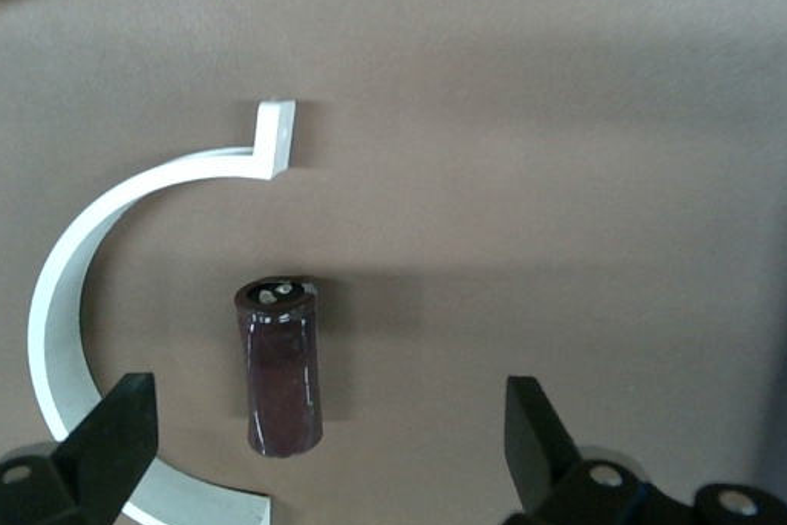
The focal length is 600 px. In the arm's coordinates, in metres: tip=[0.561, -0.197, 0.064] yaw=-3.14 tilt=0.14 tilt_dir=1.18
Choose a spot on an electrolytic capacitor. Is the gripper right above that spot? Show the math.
Electrolytic capacitor: pixel (280, 369)
Going straight down, the gripper lands at: (350, 304)
Offset right in the image ≈ -0.024 m
Offset up in the image ≈ -0.013 m
Image right, in the arm's axes = (cos(yaw), sin(yaw)) = (cos(-3.14), sin(-3.14)) = (-1.000, -0.002)
Image up, in the arm's axes = (-sin(yaw), cos(yaw)) = (0.002, -1.000)
Move = offset right × image right + offset up × image up = -0.024 × (-1.000, -0.002) + (-0.013) × (0.002, -1.000) = (0.024, 0.013) m
New position = tip + move = (0.561, -0.197) + (0.024, 0.013) = (0.585, -0.184) m
Length of the move = √(0.024² + 0.013²) = 0.027 m
Lined up (within 0.02 m)? 0.027 ≥ 0.02, so no
